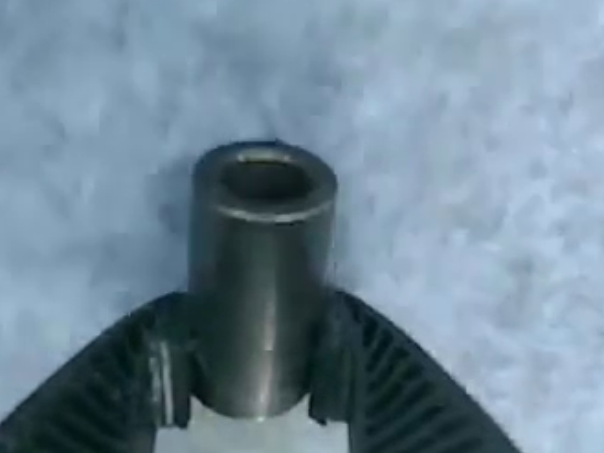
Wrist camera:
Query: From this vantage point, how far off is pixel (393, 301)? I need it in cm. Tell me briefly.
Result: Somewhere near 12.0 centimeters.
Query: i need the depth for pixel (151, 376)
I need it in cm. Tell me briefly.
Result: The depth is 10.8 centimeters.
Query: Estimate how far from the lens pixel (98, 200) is. I need it in cm. Tell me briefly.
Result: Close to 11.1 centimeters.
Query: What's the camera's distance to pixel (536, 312)? I need it in cm. Tell me briefly.
Result: I'd say 12.0 centimeters.
Query: Distance of pixel (81, 202) from the lens? I need it in cm. Tell me briefly.
Result: Around 11.1 centimeters.
Query: Camera distance of pixel (395, 270)? I need it in cm. Tell me briefly.
Result: Its depth is about 11.6 centimeters.
